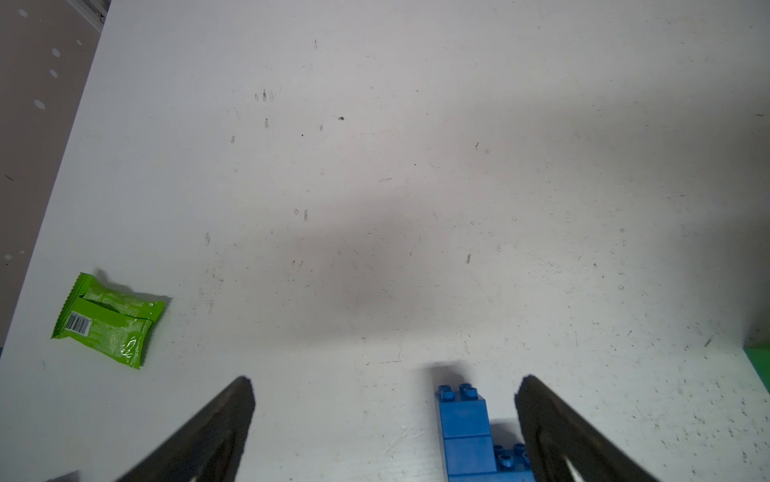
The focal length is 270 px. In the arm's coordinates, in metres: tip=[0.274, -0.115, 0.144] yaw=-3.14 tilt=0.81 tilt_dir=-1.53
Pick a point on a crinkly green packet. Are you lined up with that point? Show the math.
Crinkly green packet: at (109, 322)
Spot straight below the gripper: (390, 360)
Error right in the picture ≈ -0.241 m
Error up in the picture ≈ 0.029 m
Picture right, in the arm's axes = (cos(yaw), sin(yaw)) = (cos(-3.14), sin(-3.14)) = (-1.000, -0.002)
Picture up, in the arm's axes = (-sin(yaw), cos(yaw)) = (0.002, -1.000)
Move = error right · picture right + error up · picture up = -0.241 · (-1.000, -0.002) + 0.029 · (0.002, -1.000) = (0.241, -0.029) m
Goal = tip + move = (0.274, -0.115) + (0.241, -0.029) = (0.515, -0.144) m
Distance to move = √(0.241² + (-0.029)²) = 0.243 m
Lined up (within 0.02 m)? 0.243 ≥ 0.02, so no
